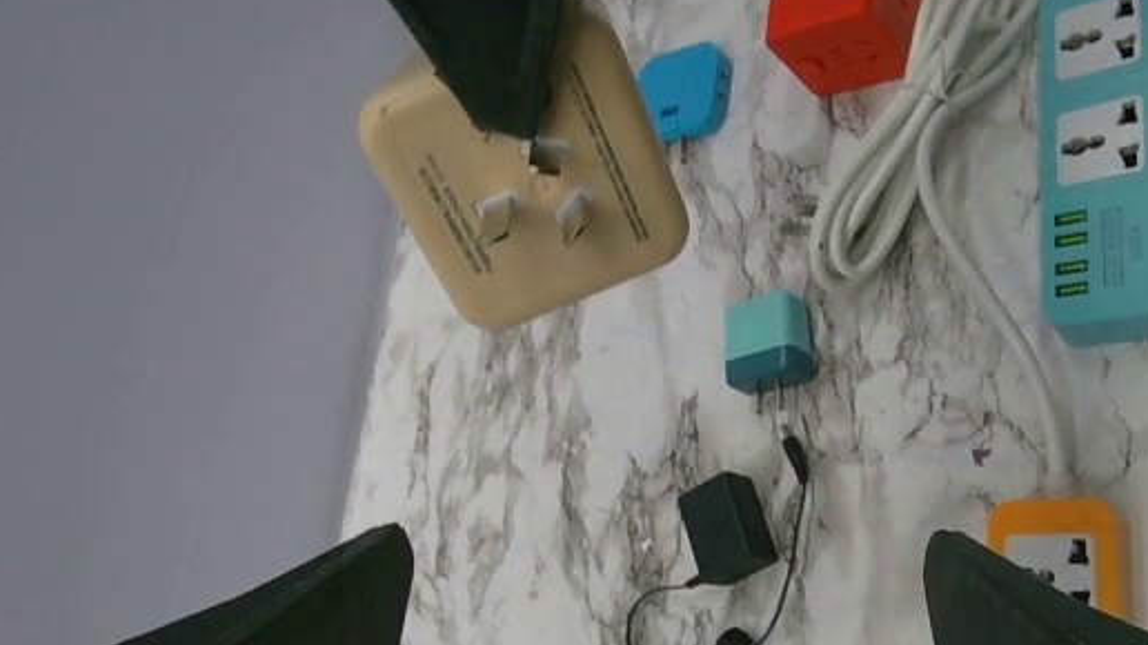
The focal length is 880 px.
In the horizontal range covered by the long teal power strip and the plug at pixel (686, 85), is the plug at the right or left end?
Left
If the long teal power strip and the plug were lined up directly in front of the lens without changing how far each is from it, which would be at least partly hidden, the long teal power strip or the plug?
The plug
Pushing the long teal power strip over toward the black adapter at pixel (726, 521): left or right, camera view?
Left
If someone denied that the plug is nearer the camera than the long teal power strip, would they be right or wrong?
Right
